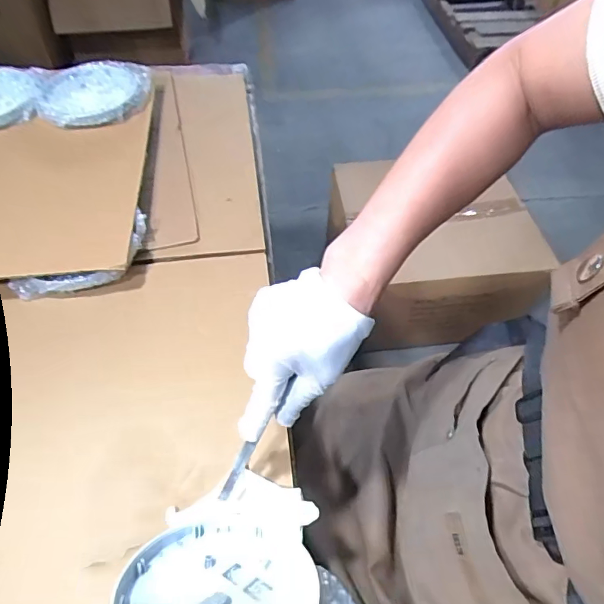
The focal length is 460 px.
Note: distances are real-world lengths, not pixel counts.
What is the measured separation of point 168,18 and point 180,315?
6.981 ft

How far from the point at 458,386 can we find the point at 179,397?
0.894ft

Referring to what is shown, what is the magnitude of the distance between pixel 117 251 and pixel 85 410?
1.086ft

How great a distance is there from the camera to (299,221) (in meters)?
1.759

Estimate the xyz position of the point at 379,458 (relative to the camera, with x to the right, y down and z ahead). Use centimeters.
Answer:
(7.7, 15.5, 45.3)

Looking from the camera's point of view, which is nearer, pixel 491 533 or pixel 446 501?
pixel 491 533

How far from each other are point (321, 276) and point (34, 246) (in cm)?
53.0

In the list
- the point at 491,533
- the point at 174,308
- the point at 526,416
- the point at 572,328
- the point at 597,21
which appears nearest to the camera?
the point at 572,328

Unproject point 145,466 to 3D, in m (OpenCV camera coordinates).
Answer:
(-0.143, 0.150, 0.416)

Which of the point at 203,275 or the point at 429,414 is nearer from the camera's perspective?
the point at 429,414

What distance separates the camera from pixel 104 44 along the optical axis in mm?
2377

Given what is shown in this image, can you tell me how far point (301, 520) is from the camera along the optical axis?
1.237 feet

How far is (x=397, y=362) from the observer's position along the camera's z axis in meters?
1.359

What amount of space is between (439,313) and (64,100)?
94.4 centimetres

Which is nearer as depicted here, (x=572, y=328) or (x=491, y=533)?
(x=572, y=328)

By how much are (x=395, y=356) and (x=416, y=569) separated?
1.001m

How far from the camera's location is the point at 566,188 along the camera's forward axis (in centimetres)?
177.2

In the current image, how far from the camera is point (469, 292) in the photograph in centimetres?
113.5

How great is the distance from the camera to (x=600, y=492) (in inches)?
8.18

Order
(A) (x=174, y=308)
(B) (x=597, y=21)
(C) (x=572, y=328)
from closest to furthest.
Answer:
(C) (x=572, y=328) → (B) (x=597, y=21) → (A) (x=174, y=308)

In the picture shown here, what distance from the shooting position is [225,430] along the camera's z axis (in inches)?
16.59

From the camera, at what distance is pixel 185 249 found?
1.845 ft

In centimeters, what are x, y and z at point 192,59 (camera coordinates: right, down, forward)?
(-59.7, -132.4, 248.7)
